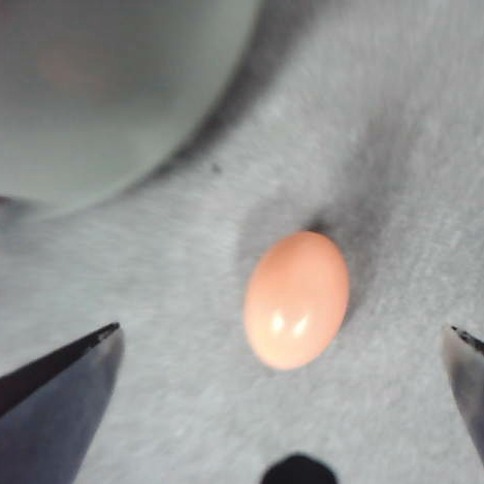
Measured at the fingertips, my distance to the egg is 5.3 centimeters.
